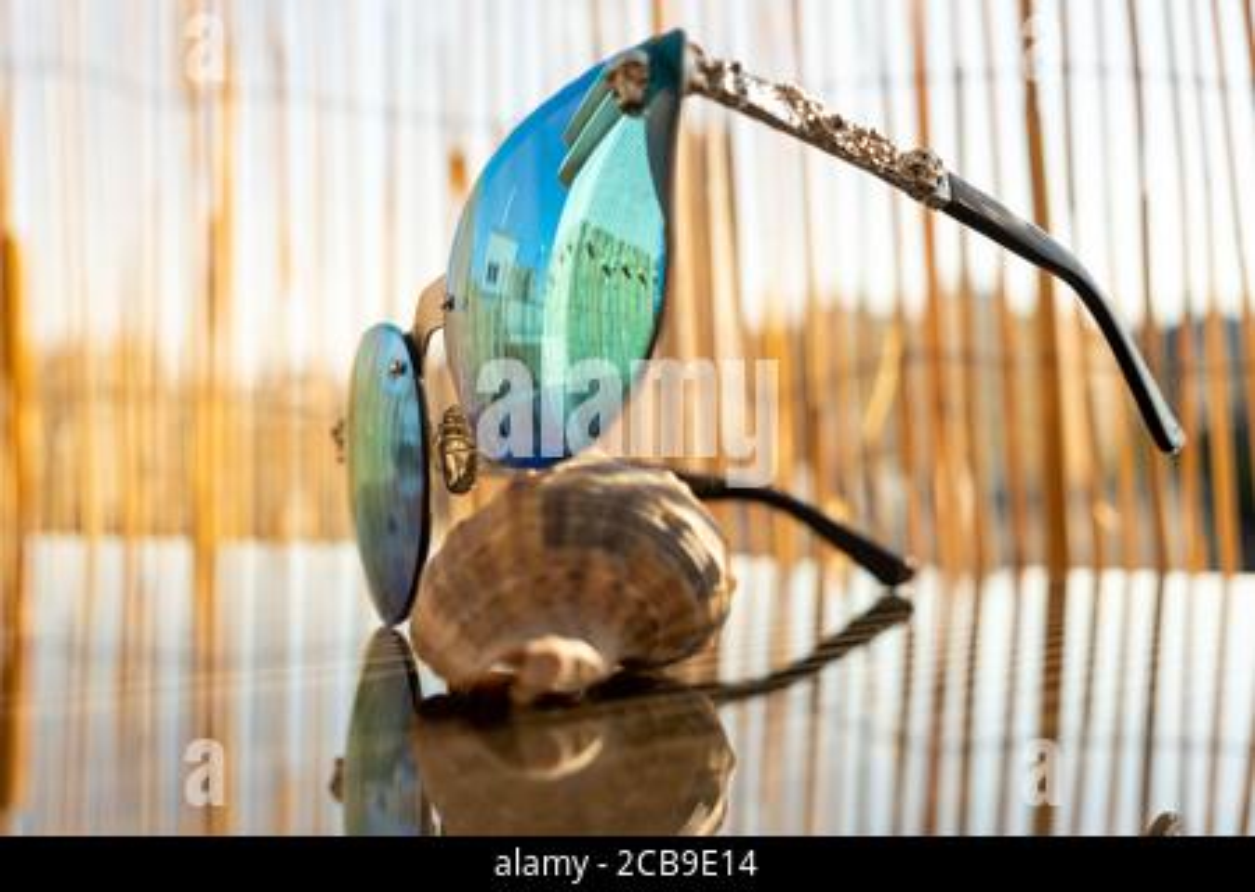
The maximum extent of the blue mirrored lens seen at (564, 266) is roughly 6 centimetres.
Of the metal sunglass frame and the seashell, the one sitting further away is the metal sunglass frame.
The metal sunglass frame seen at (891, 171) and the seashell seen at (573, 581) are 9 centimetres apart.
